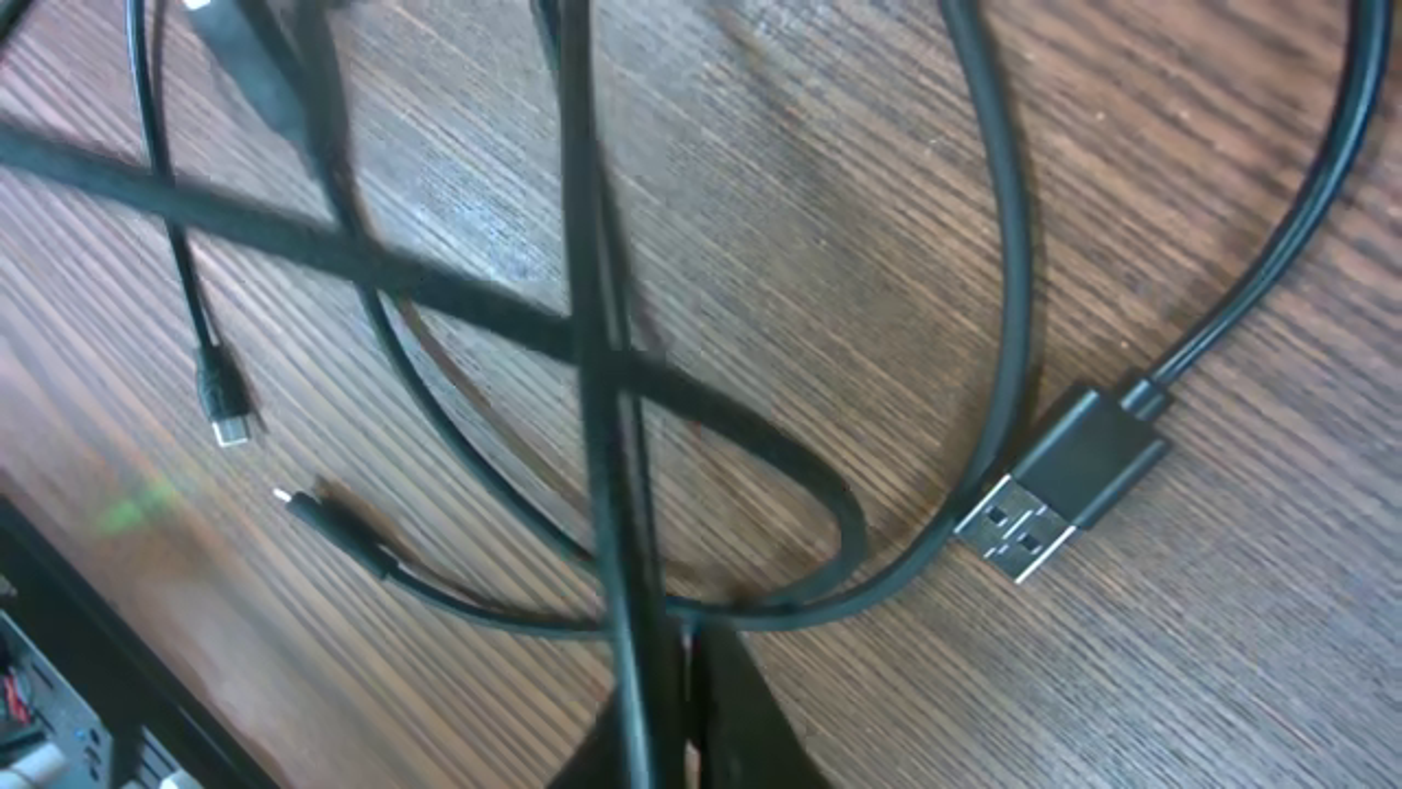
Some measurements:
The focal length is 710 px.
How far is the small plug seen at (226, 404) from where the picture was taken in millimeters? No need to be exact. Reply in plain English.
The small plug seen at (226, 404) sits about 204 millimetres away.
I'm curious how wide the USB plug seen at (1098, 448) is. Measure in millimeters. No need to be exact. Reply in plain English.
Around 14 millimetres, I'd say.
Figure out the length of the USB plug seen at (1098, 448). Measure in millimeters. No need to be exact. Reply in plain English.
Roughly 36 millimetres.
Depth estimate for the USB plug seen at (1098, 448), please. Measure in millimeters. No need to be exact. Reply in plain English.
103 millimetres or so.
